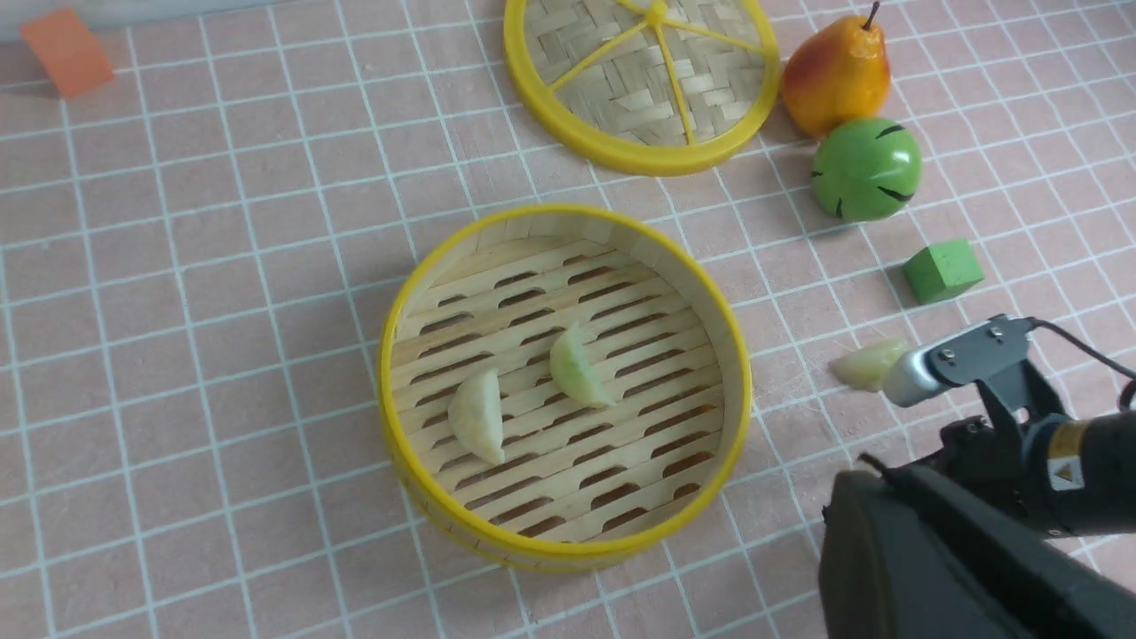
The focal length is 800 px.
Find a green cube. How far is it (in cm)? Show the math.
Position in the image: (943, 270)
Edge pixels: (930, 245), (954, 296)
Size in the image = sqrt((954 - 930)**2 + (296 - 245)**2) = 56 px
Actual size ~ 4.3 cm
Distance from the camera = focal length * actual size / size in the image = 800 * 4.3 / 56 = 61.4 cm
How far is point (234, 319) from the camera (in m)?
0.507
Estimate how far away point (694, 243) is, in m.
0.604
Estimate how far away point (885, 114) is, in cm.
69.7
